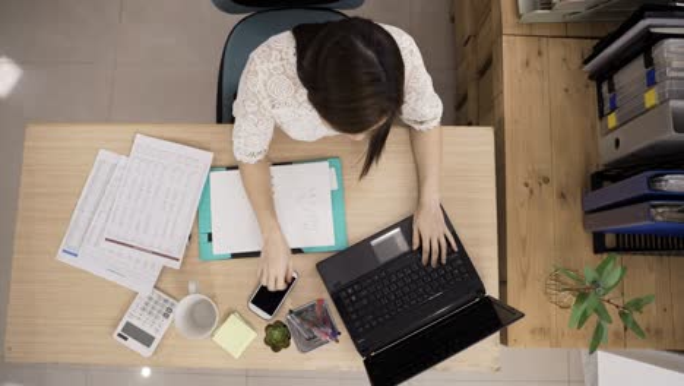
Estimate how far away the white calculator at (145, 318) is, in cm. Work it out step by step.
Edge pixels: (164, 292), (129, 349)
Real size ≈ 15.3 cm
Size in pixels = √((164 - 129)² + (349 - 292)²) = 67 px
Focal length ≈ 510 px
Distance = focal length × real size / size in pixels = 510 × 15.3 / 67 = 116.5 cm
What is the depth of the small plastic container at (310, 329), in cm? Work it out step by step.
Edge pixels: (306, 303), (322, 346)
Real size ≈ 10.5 cm
Size in pixels = √((322 - 306)² + (346 - 303)²) = 46 px
Distance = focal length × real size / size in pixels = 510 × 10.5 / 46 = 116.4 cm
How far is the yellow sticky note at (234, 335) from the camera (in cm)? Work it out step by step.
Edge pixels: (246, 321), (222, 349)
Real size ≈ 8.5 cm
Size in pixels = √((246 - 222)² + (349 - 321)²) = 37 px
Distance = focal length × real size / size in pixels = 510 × 8.5 / 37 = 117.2 cm
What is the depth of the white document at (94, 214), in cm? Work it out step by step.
Edge pixels: (126, 155), (80, 269)
Real size ≈ 29.4 cm
Size in pixels = √((126 - 80)² + (269 - 155)²) = 123 px
Distance = focal length × real size / size in pixels = 510 × 29.4 / 123 = 121.9 cm
